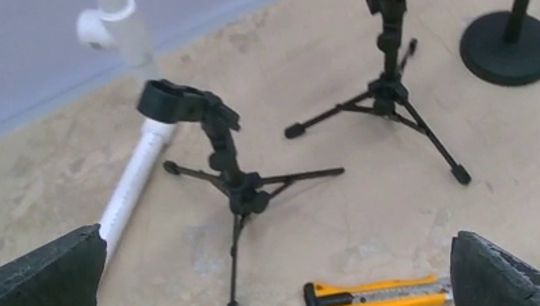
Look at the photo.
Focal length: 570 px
does the point at (297, 172) sit further than 300 millimetres away from the lens
Answer in JSON.
Answer:
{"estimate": true}
Determine the distance from the point at (322, 144) to the point at (464, 128). Use millimetres. Answer in JSON.
Answer:
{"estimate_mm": 155}
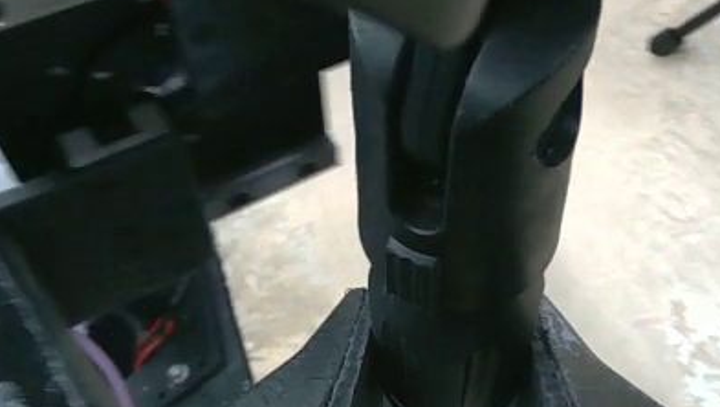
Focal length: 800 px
does the point at (687, 244) sit further than 200 millimetres away from the lens
Answer in JSON.
Answer:
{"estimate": true}
Determine the distance from the point at (120, 46) to the point at (687, 244). Use millimetres. Answer in JSON.
Answer:
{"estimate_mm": 350}
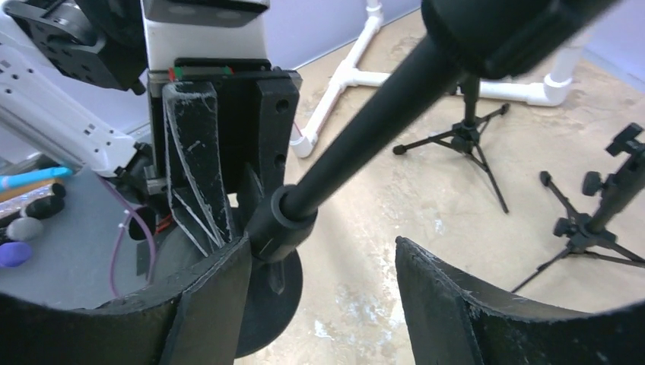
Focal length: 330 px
does the point at (42, 198) sit further than 1600 millimetres away from the lens
Answer in JSON.
Answer:
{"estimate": false}
Determine the distance from the point at (418, 74) to the point at (107, 150). Use millimetres. Answer in JSON.
Answer:
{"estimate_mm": 532}
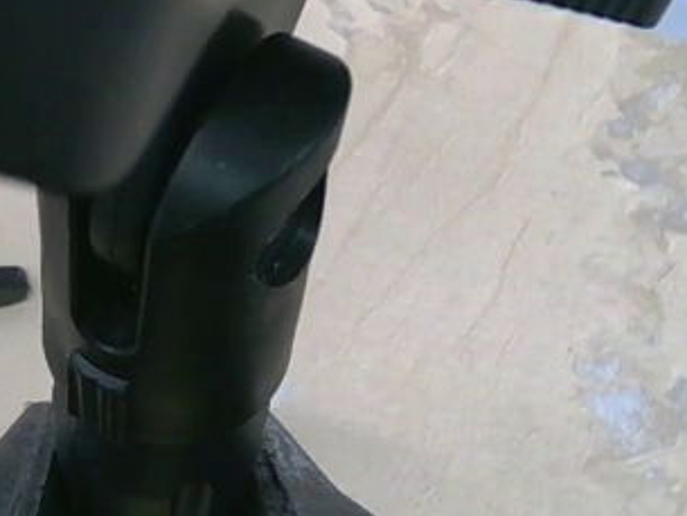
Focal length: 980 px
does the point at (136, 436) sit further than 41 millimetres away from the lens
Answer in JSON.
Answer:
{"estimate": true}
Determine the distance from the point at (136, 436) to the point at (57, 503). Use millimetres. Answer in JSON.
Answer:
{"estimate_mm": 20}
